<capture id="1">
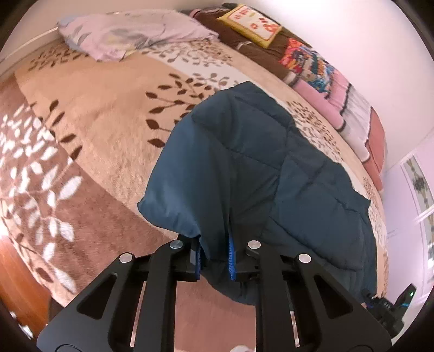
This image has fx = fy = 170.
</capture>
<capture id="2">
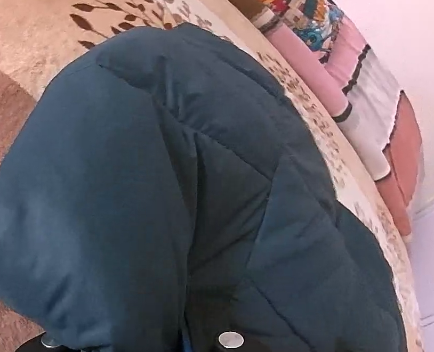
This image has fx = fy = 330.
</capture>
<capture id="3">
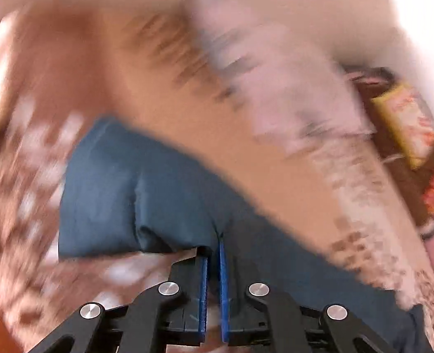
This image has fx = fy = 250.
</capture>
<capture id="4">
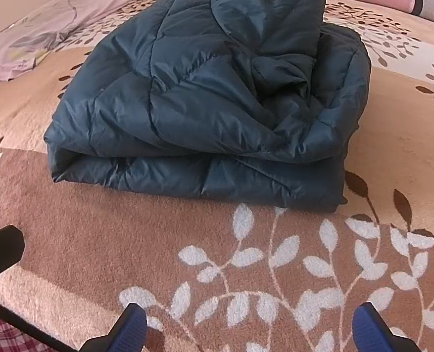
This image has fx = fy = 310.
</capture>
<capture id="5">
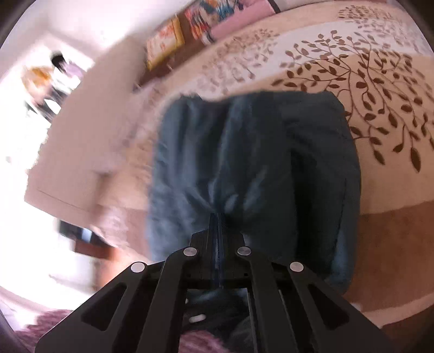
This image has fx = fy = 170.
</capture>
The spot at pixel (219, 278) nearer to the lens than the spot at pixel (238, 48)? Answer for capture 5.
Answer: yes
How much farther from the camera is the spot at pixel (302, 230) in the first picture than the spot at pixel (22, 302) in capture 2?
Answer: 11.1 cm
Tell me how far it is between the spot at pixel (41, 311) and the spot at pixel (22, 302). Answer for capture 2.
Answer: 0.6 cm
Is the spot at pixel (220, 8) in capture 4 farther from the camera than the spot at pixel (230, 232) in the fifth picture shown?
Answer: yes
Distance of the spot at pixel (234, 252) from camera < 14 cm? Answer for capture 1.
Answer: yes
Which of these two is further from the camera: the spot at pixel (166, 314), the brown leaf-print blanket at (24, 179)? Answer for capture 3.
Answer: the brown leaf-print blanket at (24, 179)
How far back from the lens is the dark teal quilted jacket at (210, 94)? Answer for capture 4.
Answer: 20.7 cm
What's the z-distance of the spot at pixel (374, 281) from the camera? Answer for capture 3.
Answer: 35.3 cm
